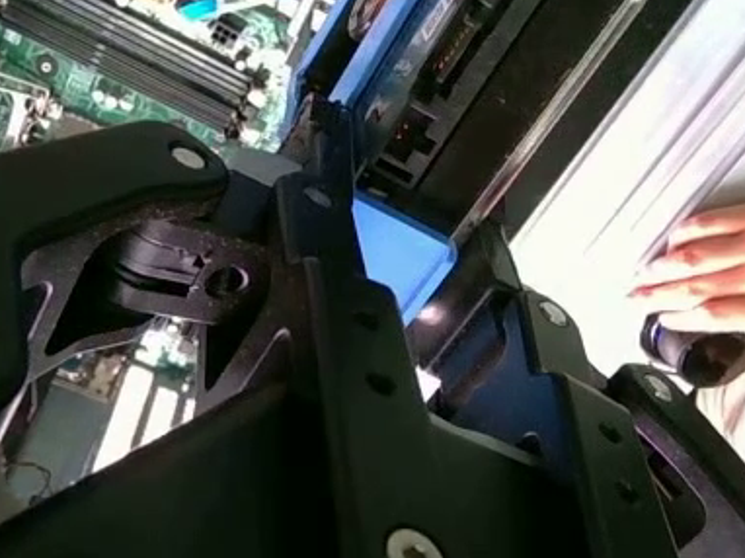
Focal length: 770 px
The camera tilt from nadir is 34 degrees.
